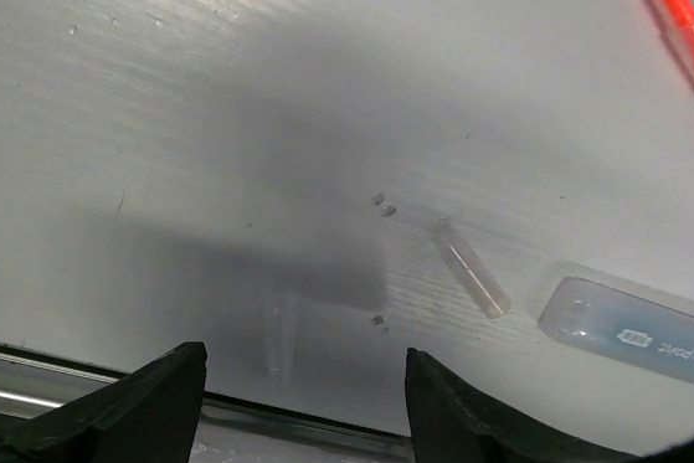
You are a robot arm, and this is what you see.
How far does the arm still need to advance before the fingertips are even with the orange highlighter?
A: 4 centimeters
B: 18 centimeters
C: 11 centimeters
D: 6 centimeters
D
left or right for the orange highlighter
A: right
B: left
A
